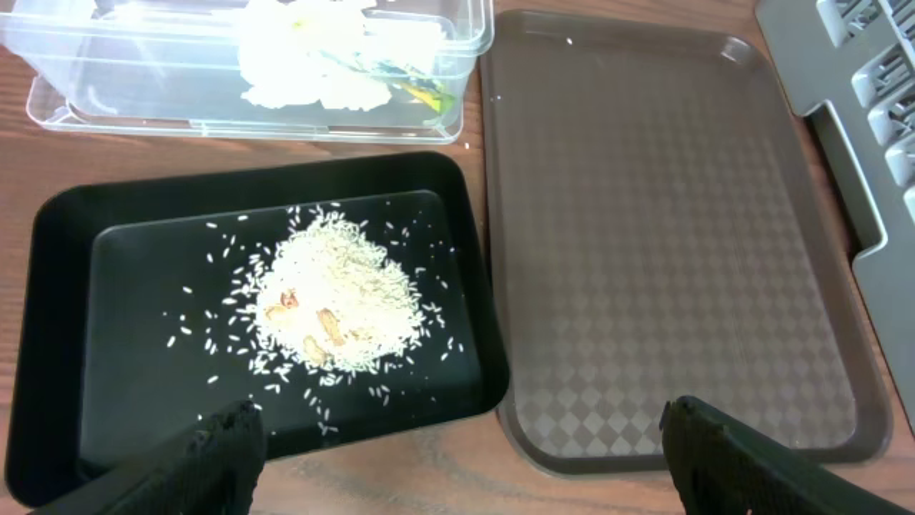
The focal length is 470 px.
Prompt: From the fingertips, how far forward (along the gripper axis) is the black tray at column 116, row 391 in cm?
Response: 14.8 cm

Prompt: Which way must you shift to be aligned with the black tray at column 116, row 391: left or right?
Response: left

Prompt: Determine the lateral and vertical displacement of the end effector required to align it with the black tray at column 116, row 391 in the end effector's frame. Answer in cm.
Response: 21.3 cm left / 12.7 cm down

